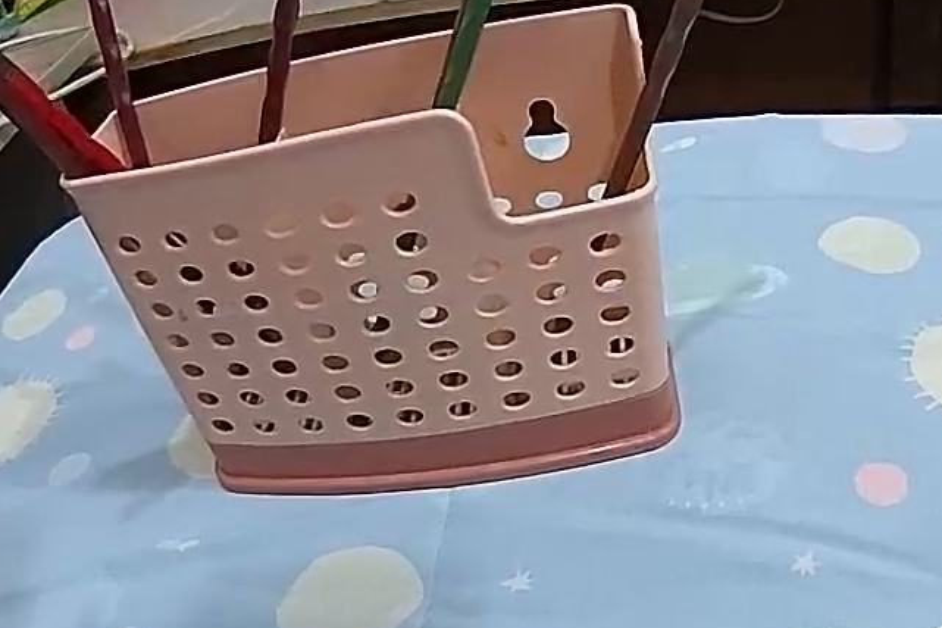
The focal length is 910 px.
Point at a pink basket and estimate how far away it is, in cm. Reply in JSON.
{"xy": [397, 296], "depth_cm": 28.1}
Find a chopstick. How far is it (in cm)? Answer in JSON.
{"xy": [22, 103], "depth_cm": 23.1}
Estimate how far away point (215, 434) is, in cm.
33.5
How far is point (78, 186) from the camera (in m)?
0.254
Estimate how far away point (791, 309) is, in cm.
37.6
